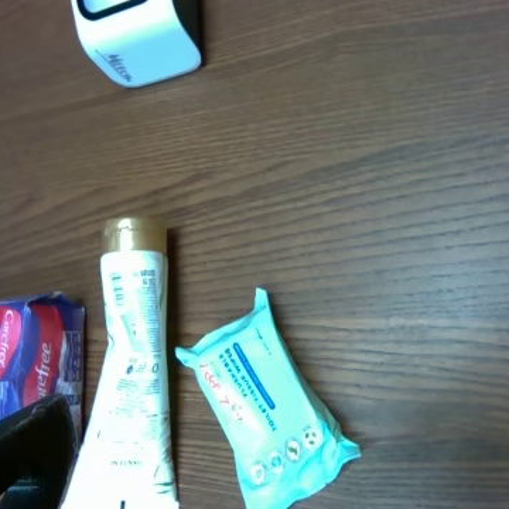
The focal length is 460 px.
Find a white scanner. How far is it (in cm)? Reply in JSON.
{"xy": [137, 34], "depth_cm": 35.3}
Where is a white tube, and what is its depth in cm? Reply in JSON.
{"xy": [122, 480], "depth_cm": 30.9}
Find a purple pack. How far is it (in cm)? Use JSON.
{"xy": [3, 358], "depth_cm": 32.5}
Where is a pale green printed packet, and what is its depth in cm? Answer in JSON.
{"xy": [291, 447], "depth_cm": 27.9}
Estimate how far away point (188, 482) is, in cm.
32.6
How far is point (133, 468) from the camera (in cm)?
31.0
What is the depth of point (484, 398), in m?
0.275
